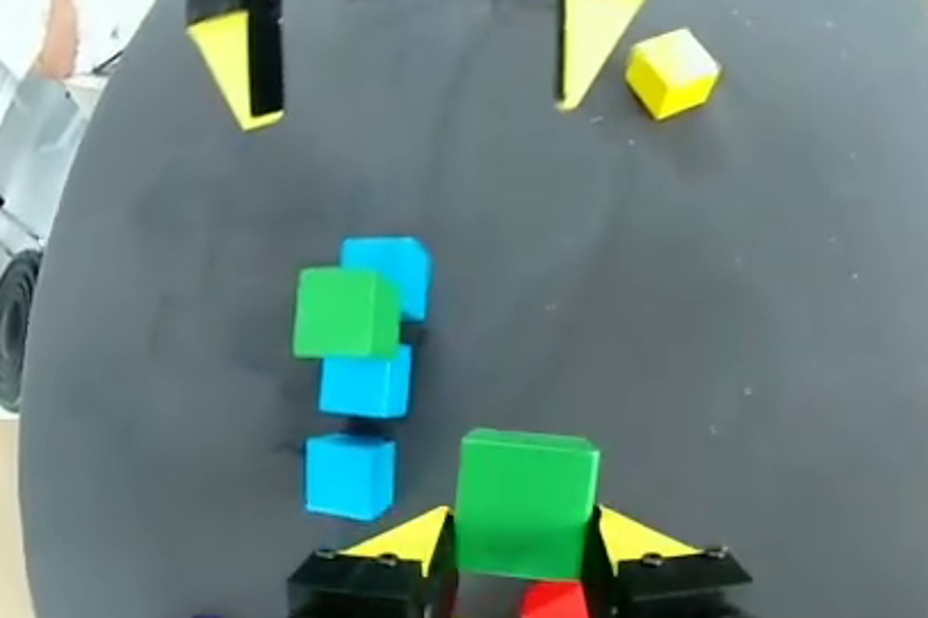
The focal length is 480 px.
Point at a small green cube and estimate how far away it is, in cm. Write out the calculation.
Location: (525, 500)
Opposite edges: (457, 500), (593, 512)
Apparent size = √((593 − 457)² + (512 − 500)²) = 137 px
True size ≈ 3.0 cm
Distance = focal length × true size / apparent size = 480 × 3.0 / 137 = 10.5 cm
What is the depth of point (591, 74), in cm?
11.0
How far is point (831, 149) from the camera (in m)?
0.213
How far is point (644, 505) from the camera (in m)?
0.199
